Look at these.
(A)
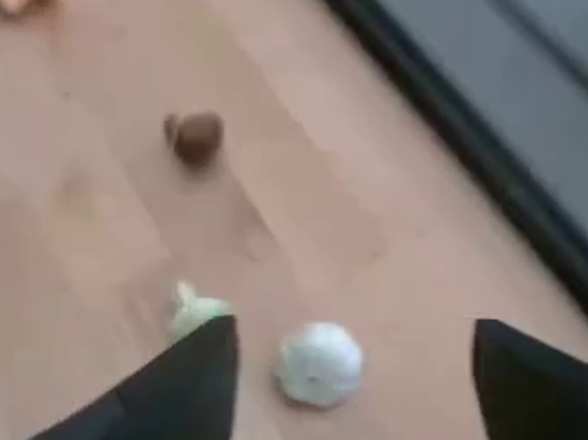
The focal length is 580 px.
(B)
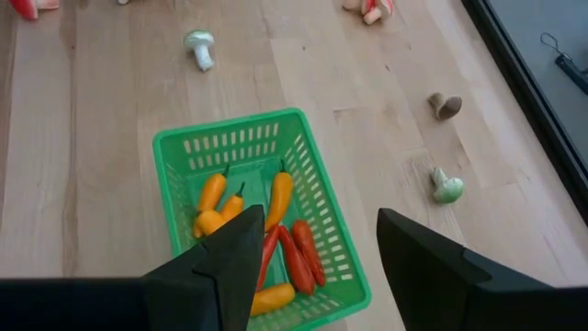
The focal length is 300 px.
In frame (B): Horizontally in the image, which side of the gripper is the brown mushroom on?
Right

